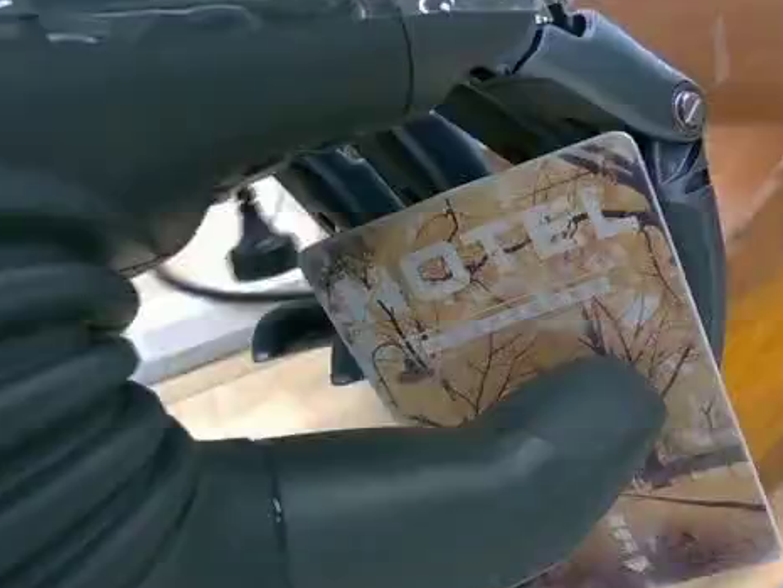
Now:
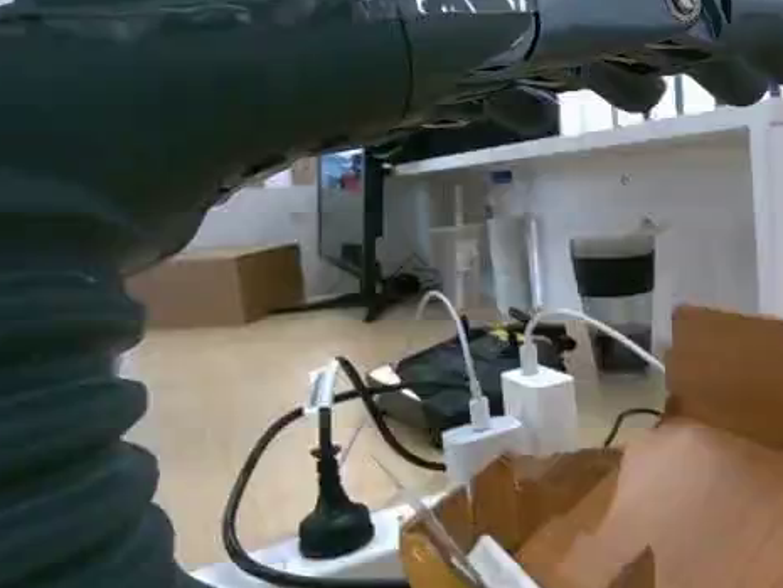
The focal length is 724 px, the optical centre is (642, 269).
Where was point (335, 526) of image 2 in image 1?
[262, 248]
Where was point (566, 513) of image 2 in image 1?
hidden
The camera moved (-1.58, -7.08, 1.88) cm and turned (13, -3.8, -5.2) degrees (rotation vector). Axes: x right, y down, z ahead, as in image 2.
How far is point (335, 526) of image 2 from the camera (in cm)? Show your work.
Same point in image 1: (262, 248)
Lens distortion: small
With the camera's turn undone = (262, 248) rotated by (-13, 3.8, 5.2) degrees = (313, 380)
Shift in y = 380 - 526 = -146 px
Pixels from centre = 380 - 269 = 111 px
Depth = (focal length × move down - pixels from centre × move ahead) / shift = (724 × (-7.08) - 111 × 1.88) / (-146) = (-5125.92 - 208.68) / (-146) = -5334.6 / (-146) = 36.5 cm
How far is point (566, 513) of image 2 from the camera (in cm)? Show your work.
Same point in image 1: hidden, so can't triangulate
Estimated depth ≈ 34.1 cm
